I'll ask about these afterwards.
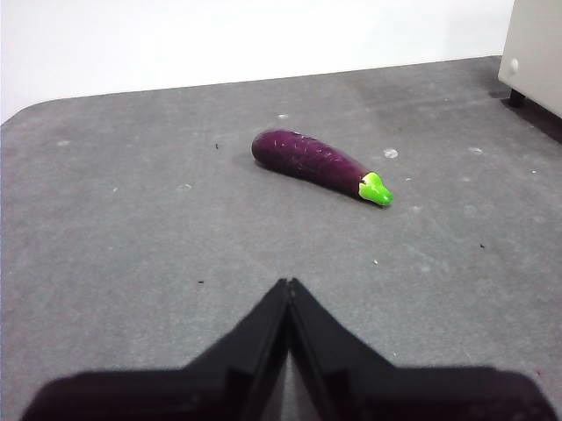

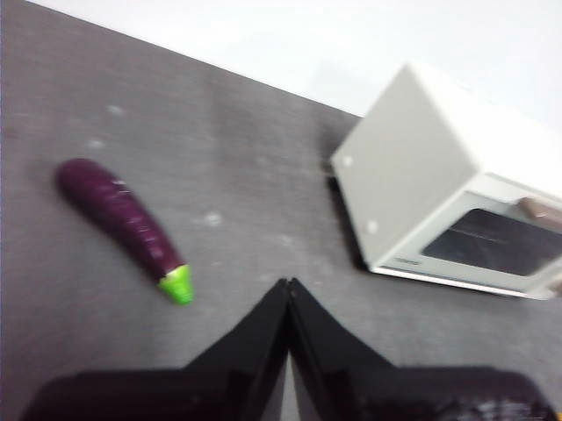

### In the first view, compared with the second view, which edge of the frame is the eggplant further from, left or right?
left

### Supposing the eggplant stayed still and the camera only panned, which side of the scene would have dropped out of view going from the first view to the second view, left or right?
left

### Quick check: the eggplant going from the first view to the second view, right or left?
left

